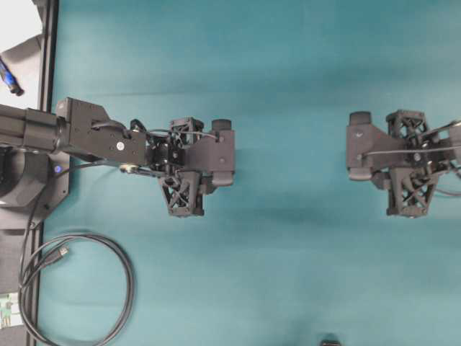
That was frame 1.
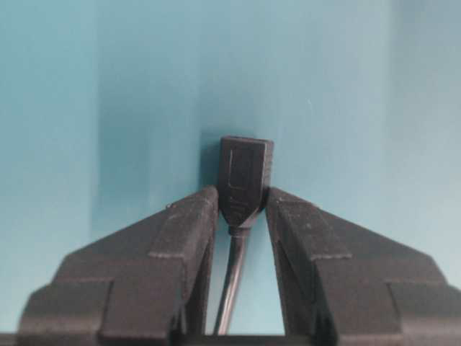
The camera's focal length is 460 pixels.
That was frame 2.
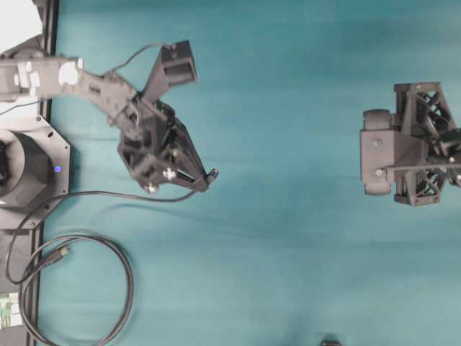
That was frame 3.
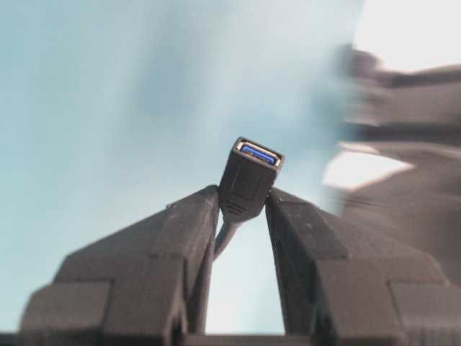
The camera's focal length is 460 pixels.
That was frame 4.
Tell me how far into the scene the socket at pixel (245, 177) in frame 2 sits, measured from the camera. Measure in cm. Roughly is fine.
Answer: 15 cm
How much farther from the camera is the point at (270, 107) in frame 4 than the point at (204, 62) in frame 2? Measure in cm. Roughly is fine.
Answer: 24 cm
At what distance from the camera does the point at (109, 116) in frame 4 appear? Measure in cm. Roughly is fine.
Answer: 30 cm
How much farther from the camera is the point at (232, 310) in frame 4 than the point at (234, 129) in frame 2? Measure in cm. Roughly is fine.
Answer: 23 cm
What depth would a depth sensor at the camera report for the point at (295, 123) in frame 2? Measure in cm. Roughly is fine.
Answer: 14 cm
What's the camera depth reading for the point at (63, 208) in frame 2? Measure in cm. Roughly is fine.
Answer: 15 cm
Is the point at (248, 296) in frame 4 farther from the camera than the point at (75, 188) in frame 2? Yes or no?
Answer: Yes
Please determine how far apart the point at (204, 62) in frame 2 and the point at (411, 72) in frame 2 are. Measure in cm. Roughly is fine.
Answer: 6 cm
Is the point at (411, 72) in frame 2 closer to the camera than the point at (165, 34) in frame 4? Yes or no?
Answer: Yes
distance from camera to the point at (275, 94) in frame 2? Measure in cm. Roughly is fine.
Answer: 14 cm
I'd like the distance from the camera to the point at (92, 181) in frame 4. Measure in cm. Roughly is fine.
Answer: 29 cm
